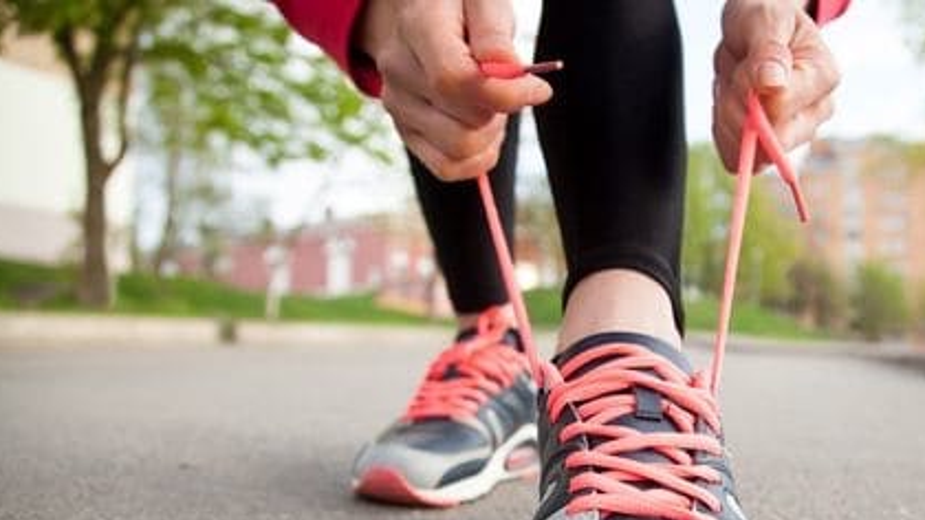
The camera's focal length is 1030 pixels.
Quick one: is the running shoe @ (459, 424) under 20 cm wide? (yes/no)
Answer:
yes
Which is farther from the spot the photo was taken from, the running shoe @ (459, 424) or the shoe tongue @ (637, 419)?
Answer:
the running shoe
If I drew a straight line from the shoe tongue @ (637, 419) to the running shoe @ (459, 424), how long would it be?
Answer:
8.4 in
